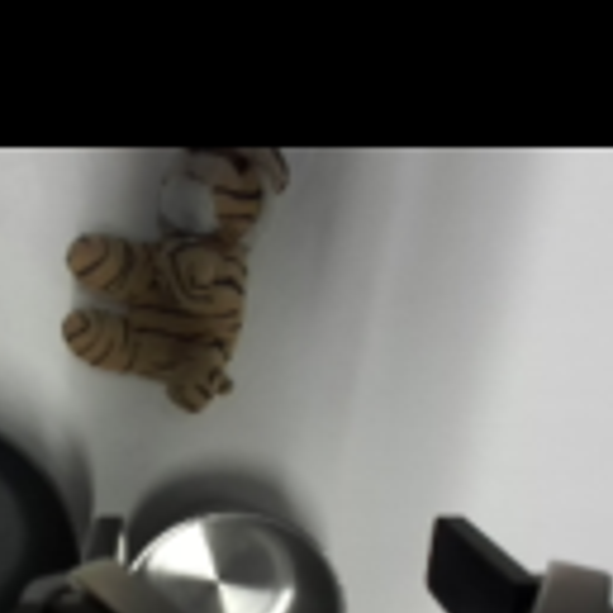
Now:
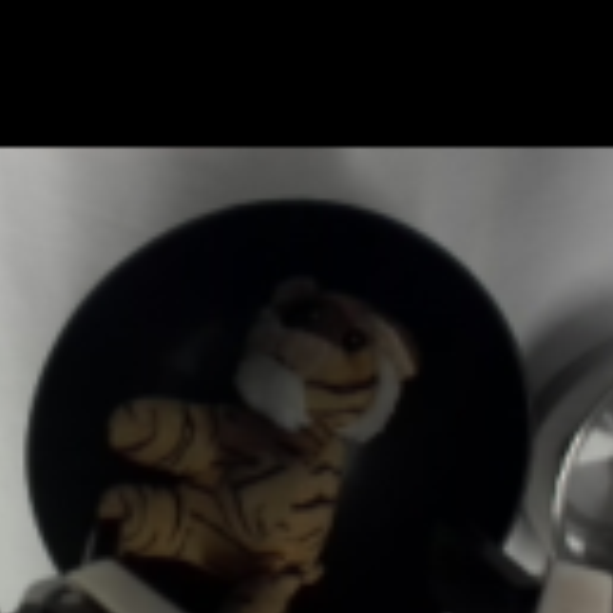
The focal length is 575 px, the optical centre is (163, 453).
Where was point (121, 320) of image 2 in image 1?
out of view
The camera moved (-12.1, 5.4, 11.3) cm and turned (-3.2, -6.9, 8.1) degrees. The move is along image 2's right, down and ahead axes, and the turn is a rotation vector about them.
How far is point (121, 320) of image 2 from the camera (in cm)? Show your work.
Match in image 1: out of view, so can't triangulate
Estimated depth ≈ 21.2 cm
